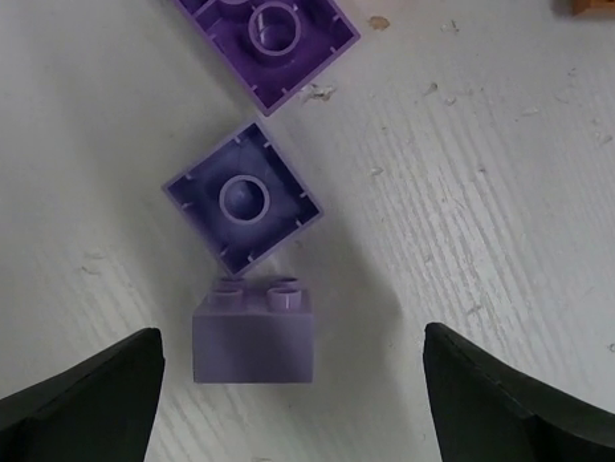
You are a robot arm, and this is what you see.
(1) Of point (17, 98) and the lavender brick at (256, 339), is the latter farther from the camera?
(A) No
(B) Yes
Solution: (A) No
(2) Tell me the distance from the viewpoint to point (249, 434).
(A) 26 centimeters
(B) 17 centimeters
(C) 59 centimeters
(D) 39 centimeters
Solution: (B) 17 centimeters
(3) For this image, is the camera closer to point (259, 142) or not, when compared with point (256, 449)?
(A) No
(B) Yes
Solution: (B) Yes
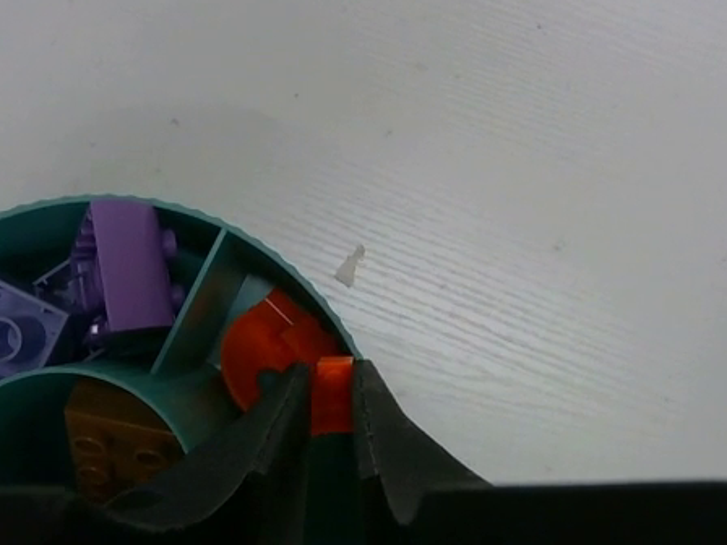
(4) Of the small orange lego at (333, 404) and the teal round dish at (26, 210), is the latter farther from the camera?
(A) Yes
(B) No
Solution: (A) Yes
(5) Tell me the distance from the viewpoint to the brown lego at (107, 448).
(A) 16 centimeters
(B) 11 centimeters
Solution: (A) 16 centimeters
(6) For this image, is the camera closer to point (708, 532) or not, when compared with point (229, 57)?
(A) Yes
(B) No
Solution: (A) Yes
